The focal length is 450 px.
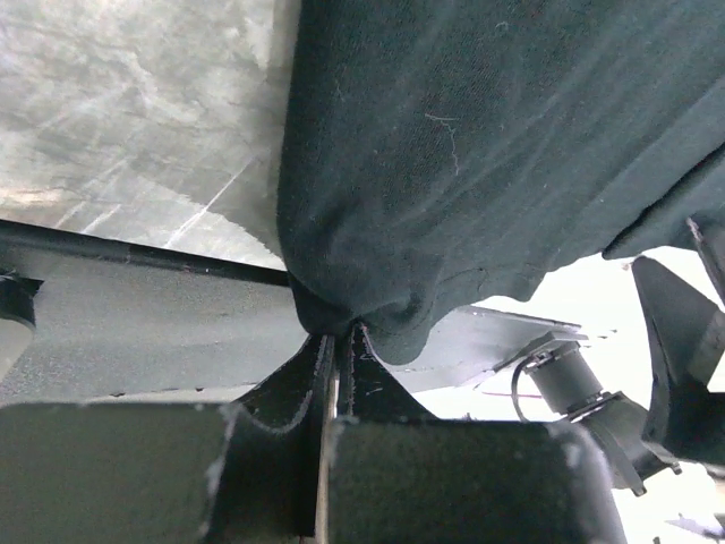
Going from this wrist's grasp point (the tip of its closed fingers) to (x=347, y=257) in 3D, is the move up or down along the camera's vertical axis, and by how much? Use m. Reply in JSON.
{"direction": "up", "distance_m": 0.023}

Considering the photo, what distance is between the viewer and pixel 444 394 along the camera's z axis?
1.527 ft

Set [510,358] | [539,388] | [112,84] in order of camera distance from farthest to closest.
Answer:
[539,388]
[510,358]
[112,84]

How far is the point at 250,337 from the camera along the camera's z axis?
0.513ft

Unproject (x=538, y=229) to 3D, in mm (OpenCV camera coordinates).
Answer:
(71, -18, 176)

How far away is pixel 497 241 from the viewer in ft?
0.556

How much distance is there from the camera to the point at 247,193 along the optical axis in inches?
3.93

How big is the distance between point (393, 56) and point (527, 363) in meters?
0.449

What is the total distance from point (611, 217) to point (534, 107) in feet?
0.397

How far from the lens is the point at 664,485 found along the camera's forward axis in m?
0.409

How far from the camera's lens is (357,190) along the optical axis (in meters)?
0.110

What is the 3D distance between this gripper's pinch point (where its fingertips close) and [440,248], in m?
0.043

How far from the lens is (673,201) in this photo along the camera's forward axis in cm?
21.1

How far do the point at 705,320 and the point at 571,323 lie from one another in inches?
6.07

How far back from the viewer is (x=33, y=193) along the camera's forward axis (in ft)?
0.254

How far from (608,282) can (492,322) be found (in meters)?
0.120

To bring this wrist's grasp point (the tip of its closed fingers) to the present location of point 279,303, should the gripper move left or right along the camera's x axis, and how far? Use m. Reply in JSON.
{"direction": "left", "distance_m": 0.021}

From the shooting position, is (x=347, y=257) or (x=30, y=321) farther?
(x=347, y=257)

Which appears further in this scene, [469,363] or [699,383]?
[469,363]

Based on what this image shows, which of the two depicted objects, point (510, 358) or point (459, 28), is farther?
point (510, 358)

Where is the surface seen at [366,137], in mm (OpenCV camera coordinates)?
(1, -30, 96)

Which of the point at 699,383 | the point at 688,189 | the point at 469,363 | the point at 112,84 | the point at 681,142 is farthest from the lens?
the point at 469,363

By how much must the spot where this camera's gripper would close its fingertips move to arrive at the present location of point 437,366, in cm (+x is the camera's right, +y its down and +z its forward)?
(6.4, 5.2, 18.7)

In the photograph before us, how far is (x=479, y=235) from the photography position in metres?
0.159

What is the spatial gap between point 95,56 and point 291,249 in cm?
6.1

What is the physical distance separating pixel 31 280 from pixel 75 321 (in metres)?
0.019

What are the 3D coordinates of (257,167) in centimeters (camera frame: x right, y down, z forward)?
(-2.2, -2.3, 9.4)
